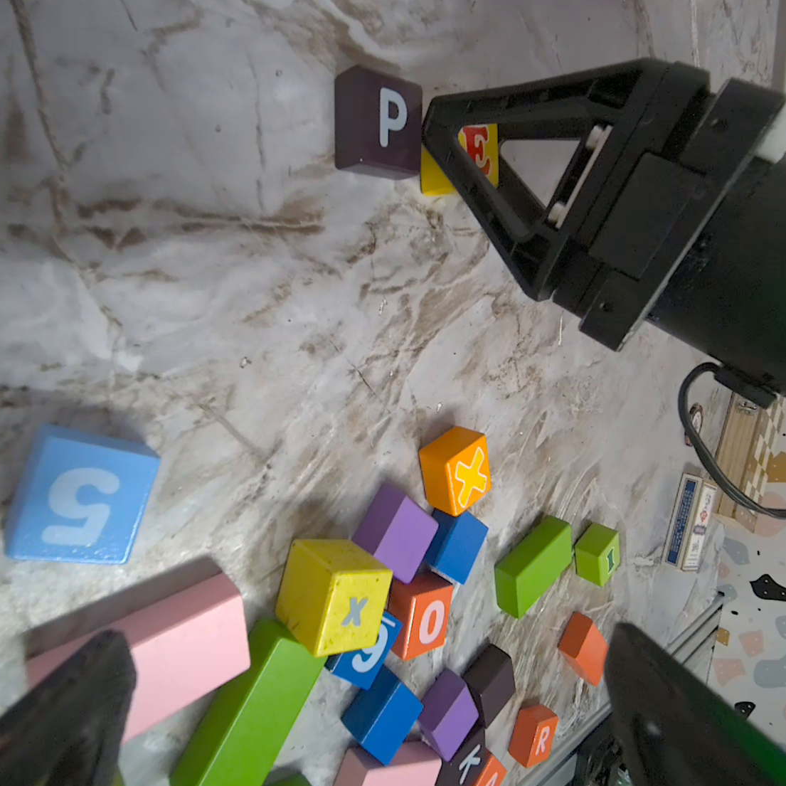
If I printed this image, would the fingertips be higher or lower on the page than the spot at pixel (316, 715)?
higher

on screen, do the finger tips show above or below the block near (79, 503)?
below

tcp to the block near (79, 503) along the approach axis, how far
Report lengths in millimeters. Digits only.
37

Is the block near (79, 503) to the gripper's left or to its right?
left

